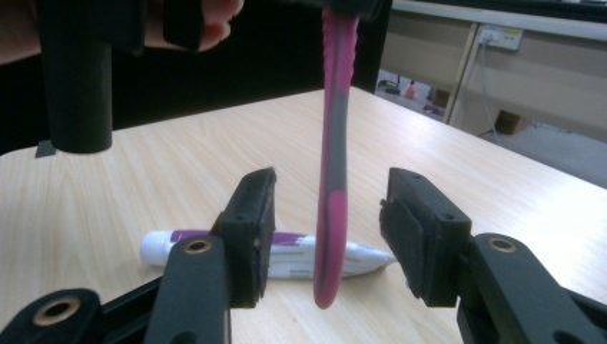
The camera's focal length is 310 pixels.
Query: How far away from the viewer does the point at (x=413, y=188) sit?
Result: About 8.5 cm.
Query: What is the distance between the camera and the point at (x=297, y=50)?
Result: About 143.1 cm.
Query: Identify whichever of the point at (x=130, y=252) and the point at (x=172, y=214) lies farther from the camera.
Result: The point at (x=172, y=214).
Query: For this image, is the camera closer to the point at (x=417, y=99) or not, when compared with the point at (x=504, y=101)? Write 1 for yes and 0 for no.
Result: 0
